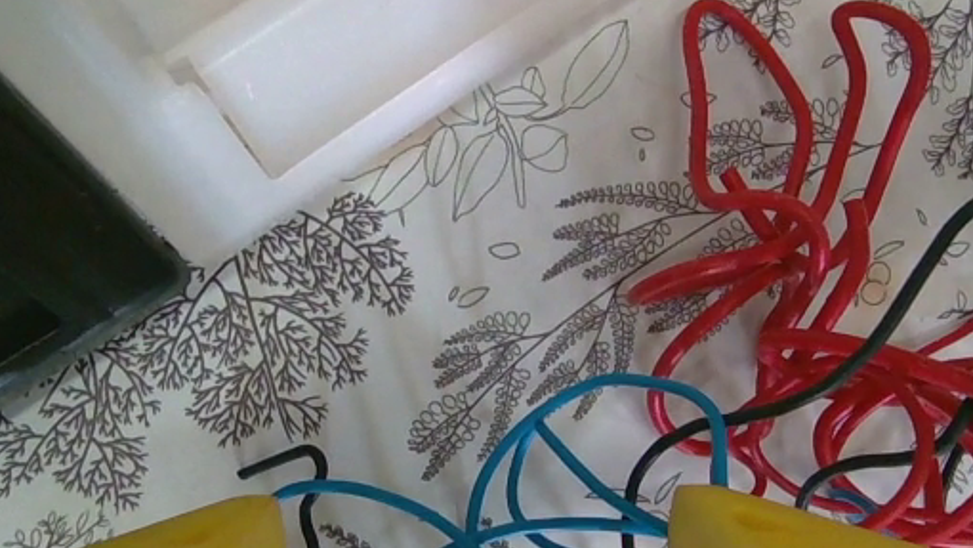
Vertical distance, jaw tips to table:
0.039 metres.
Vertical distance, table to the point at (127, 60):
0.052 metres.
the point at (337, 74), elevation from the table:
0.038 metres.
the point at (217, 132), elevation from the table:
0.042 metres.
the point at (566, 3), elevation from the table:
0.032 metres.
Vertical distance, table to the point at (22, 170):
0.049 metres.
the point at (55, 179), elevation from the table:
0.047 metres.
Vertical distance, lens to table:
0.134 metres.
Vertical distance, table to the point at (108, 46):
0.054 metres.
